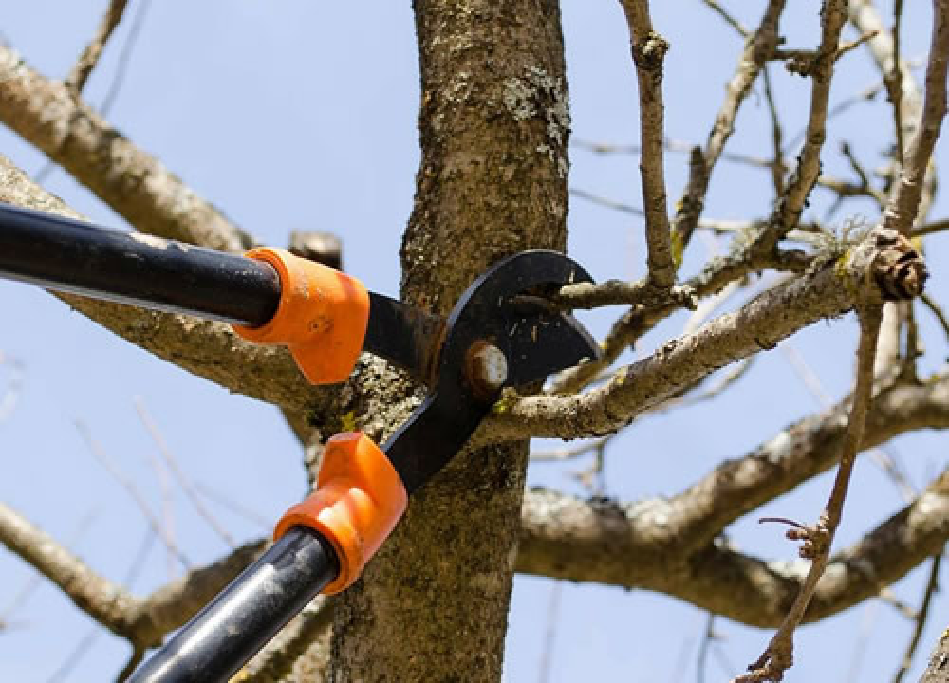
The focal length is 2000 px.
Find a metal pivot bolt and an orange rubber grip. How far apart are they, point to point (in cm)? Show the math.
Metal pivot bolt: at (486, 369), depth ≈ 83.6 cm
Orange rubber grip: at (352, 503), depth ≈ 77.2 cm
Difference across the image ≈ 7.3 cm
Depth difference = 83.6 - 77.2 = 6.4 cm
Straight-line distance = sqrt(difference across the image^2 + depth difference^2) = sqrt(7.3^2 + 6.4^2) = 9.7 cm
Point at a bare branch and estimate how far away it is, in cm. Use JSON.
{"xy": [716, 344], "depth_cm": 75.6}
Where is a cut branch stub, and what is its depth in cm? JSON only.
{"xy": [898, 266], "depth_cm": 66.4}
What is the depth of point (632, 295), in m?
0.821
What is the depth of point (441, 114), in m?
0.948
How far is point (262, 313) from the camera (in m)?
0.775
